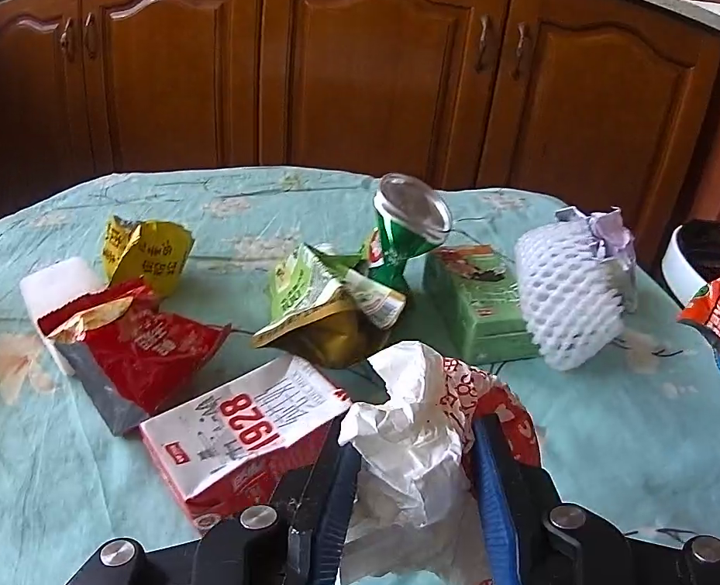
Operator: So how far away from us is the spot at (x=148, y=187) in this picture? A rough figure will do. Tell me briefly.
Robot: 0.58 m or so.
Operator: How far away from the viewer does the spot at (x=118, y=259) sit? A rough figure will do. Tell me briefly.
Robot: 0.27 m, roughly.
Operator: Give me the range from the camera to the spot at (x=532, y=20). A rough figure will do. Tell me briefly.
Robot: Roughly 0.73 m from the viewpoint.
